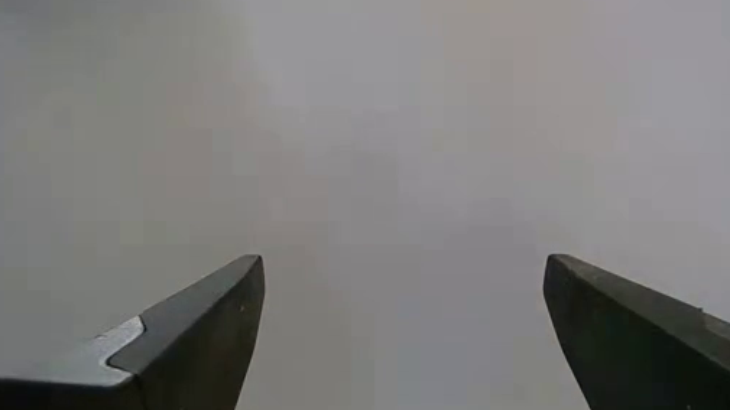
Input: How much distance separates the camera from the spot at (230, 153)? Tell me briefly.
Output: Measured from the camera, the spot at (230, 153) is 27.2 cm away.
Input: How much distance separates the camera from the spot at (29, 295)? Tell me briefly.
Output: Measured from the camera, the spot at (29, 295) is 25.0 cm away.
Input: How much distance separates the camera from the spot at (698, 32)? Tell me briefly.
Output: Measured from the camera, the spot at (698, 32) is 31.9 cm away.
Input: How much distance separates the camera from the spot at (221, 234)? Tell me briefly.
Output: Measured from the camera, the spot at (221, 234) is 26.6 cm away.
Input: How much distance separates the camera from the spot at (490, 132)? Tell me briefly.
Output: Measured from the camera, the spot at (490, 132) is 29.2 cm away.
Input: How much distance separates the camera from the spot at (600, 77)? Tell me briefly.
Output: Measured from the camera, the spot at (600, 77) is 30.6 cm away.
